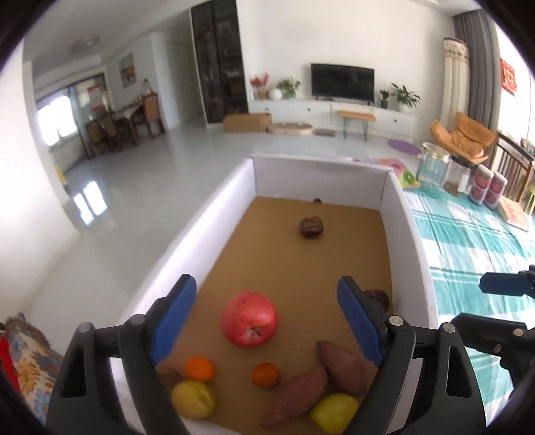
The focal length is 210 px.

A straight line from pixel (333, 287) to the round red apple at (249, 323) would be 5.8 inches long.
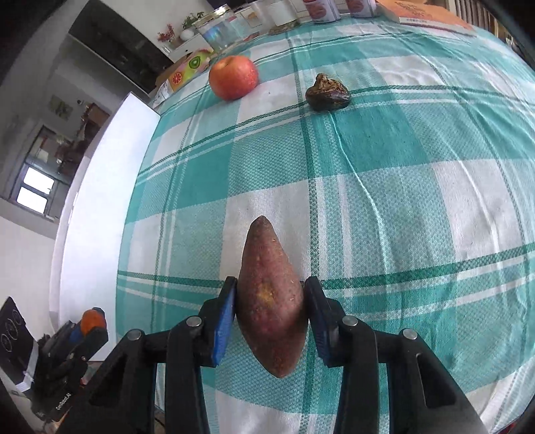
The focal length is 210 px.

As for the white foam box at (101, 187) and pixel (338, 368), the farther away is the white foam box at (101, 187).
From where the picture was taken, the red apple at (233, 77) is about 8.0 inches away.
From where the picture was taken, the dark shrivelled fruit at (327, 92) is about 5.6 inches away.
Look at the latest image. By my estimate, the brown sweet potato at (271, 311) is 3.6 inches from the camera.
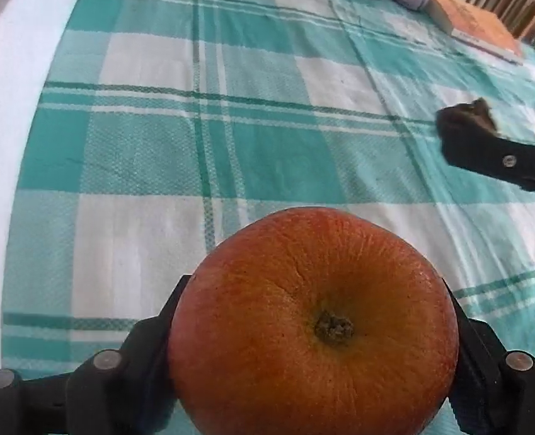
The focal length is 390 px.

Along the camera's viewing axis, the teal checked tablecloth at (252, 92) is 12.1 inches out.
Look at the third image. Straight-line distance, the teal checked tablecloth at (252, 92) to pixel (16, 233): 8.2 inches.
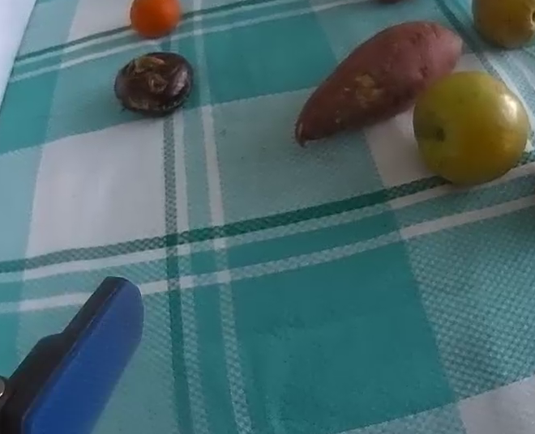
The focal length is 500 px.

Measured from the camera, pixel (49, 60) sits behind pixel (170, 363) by 5.0 inches.
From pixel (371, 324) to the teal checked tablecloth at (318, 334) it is 0.8 inches.
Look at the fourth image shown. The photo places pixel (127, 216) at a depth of 9.3 inches.
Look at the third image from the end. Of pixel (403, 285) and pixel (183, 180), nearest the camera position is pixel (403, 285).
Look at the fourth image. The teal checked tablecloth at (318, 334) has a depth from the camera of 7.5 inches.
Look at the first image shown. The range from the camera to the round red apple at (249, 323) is 7.1 inches.
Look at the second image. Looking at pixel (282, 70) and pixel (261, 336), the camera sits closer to pixel (261, 336).
